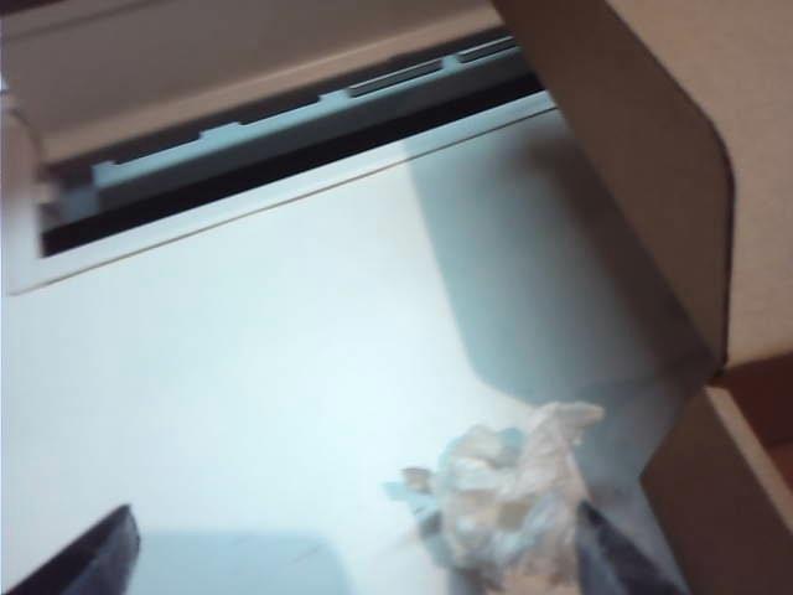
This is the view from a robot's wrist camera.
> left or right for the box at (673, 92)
right
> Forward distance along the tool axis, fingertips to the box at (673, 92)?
5.0 cm
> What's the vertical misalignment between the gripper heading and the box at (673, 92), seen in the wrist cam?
up: 6.1 cm
